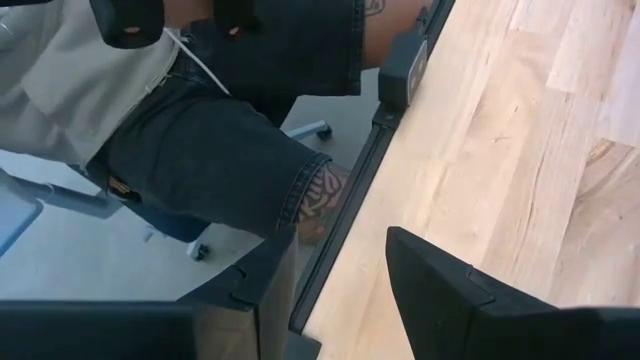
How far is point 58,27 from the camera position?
44.8 cm

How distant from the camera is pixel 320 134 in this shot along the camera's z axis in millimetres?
1218

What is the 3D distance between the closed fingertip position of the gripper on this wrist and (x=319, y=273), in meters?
0.17

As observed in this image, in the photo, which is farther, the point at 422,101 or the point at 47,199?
the point at 47,199

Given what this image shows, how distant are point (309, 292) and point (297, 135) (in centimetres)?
92.6

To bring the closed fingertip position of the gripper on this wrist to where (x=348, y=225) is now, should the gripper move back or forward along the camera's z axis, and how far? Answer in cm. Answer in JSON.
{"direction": "forward", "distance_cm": 16.9}

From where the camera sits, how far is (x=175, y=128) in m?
0.50

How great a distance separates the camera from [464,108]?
29.3cm

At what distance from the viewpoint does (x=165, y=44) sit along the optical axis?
51.0 cm

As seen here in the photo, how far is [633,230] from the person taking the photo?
0.24 metres

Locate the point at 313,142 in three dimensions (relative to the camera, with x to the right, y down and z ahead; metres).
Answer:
(-0.016, -0.148, 1.218)

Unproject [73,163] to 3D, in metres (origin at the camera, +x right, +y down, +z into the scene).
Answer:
(-0.414, -0.031, 0.546)

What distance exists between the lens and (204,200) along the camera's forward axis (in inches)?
19.04

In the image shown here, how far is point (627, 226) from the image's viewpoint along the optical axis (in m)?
0.24

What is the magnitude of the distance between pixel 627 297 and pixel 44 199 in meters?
0.85

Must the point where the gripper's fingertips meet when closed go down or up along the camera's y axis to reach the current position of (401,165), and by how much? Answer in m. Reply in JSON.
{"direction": "up", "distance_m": 0.033}

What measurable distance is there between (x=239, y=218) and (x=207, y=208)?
58 mm

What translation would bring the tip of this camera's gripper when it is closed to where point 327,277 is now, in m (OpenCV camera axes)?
(-0.003, 0.060, 0.158)

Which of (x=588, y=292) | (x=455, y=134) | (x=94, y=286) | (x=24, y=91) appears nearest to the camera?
(x=588, y=292)

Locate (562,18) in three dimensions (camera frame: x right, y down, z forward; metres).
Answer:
(0.231, -0.154, 0.304)

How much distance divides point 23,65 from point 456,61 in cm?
55.0

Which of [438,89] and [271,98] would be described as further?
[271,98]

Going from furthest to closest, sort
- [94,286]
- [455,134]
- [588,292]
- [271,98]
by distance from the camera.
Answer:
[94,286] → [271,98] → [455,134] → [588,292]

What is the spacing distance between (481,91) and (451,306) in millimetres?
282

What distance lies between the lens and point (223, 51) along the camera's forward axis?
55.0 cm

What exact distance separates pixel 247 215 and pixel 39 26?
0.38 m

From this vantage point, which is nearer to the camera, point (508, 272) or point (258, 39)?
point (508, 272)
